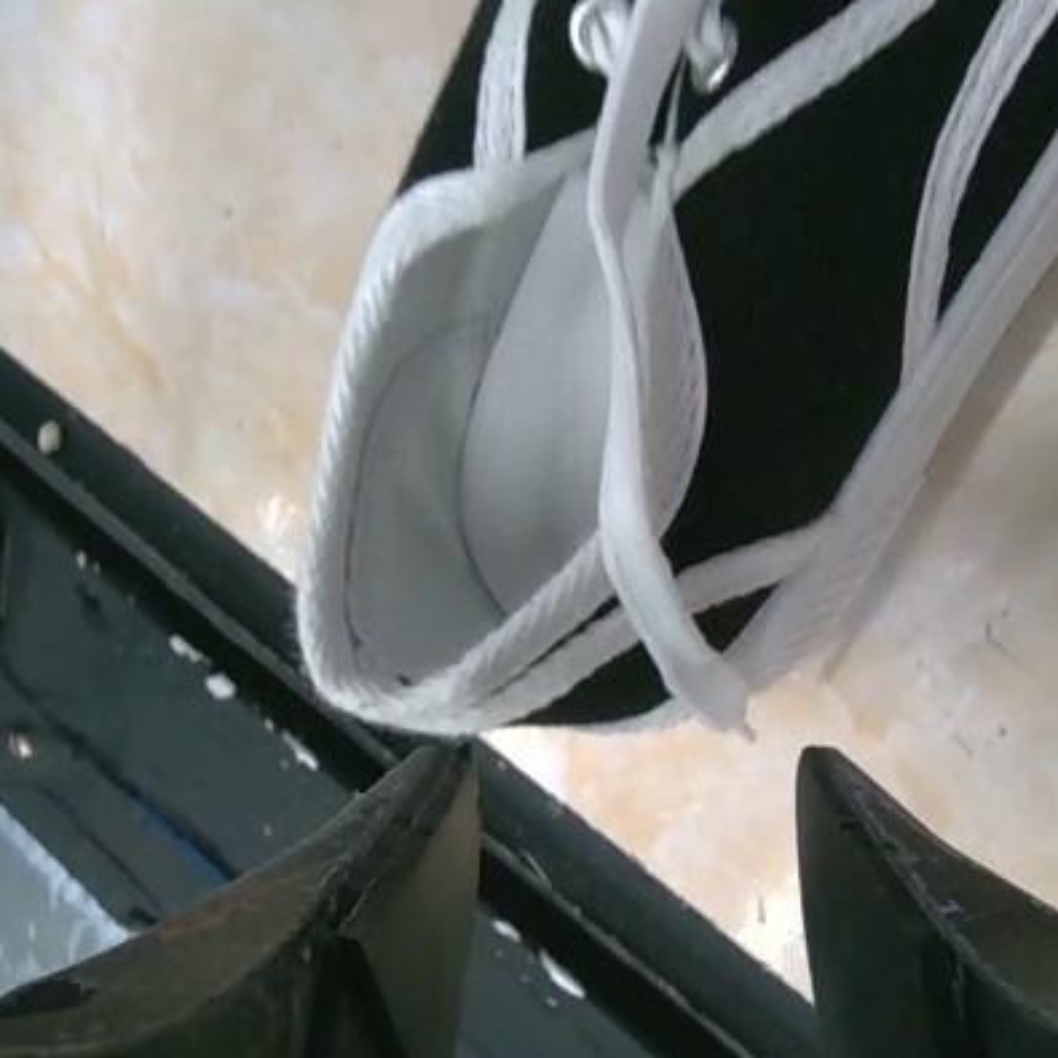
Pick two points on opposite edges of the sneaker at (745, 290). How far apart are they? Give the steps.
True span ≈ 8.3 cm
Edges: (444, 91), (946, 424)
Apparent span = √((946 - 444)² + (424 - 91)²) = 602 px
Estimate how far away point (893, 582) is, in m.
0.211
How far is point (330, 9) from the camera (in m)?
0.243
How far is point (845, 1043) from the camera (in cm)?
11.0
